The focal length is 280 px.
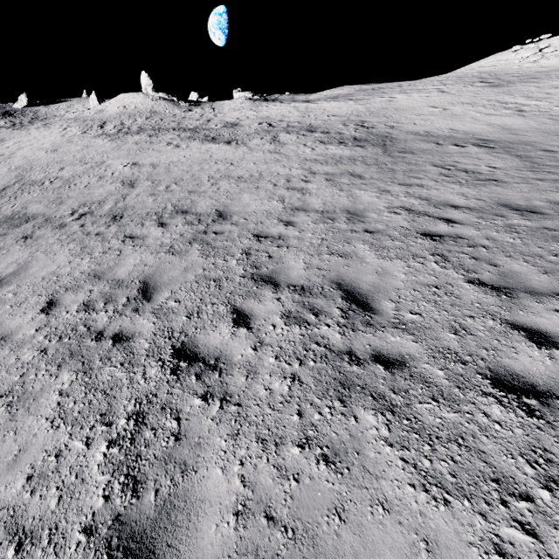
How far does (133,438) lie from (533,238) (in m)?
7.88

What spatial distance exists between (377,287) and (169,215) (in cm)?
768

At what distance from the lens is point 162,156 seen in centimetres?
1755

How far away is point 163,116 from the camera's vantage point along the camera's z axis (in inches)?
1371

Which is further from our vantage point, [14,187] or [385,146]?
[14,187]

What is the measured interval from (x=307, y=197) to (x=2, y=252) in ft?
31.7

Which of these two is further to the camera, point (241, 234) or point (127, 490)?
point (241, 234)

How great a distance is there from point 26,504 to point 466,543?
12.6 feet

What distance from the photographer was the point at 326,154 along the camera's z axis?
570 inches

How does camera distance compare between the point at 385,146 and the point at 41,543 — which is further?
the point at 385,146

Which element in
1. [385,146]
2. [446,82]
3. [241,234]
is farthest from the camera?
[446,82]

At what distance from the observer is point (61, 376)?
3988 millimetres

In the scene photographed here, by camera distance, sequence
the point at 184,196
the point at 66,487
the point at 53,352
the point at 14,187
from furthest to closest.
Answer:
the point at 14,187 > the point at 184,196 > the point at 53,352 > the point at 66,487

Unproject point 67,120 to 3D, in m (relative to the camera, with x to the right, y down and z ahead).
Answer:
(-29.08, -21.77, 38.38)

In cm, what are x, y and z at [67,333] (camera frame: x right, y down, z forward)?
(-367, 93, 484)

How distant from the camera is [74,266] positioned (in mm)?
7070

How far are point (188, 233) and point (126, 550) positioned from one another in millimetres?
6941

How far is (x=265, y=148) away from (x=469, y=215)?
41.2 ft

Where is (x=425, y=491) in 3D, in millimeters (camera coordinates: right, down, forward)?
(1247, 1806, 2383)

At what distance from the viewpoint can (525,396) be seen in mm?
3000

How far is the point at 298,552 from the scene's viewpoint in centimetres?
215

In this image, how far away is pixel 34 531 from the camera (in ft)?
8.06

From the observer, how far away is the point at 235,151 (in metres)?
16.8
